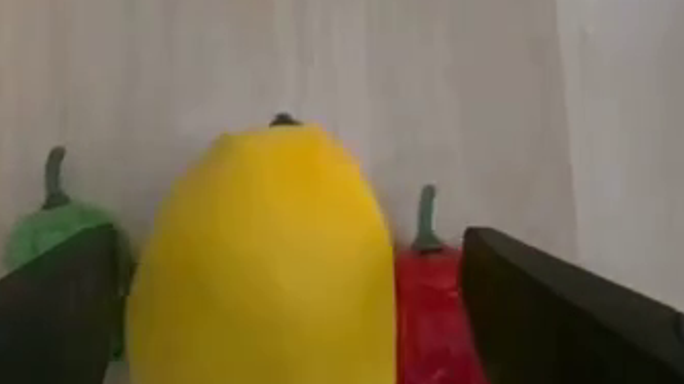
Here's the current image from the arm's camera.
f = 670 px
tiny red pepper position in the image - (438,323)
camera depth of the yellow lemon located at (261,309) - 98 mm
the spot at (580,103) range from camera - 164 mm
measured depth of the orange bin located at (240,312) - not in frame
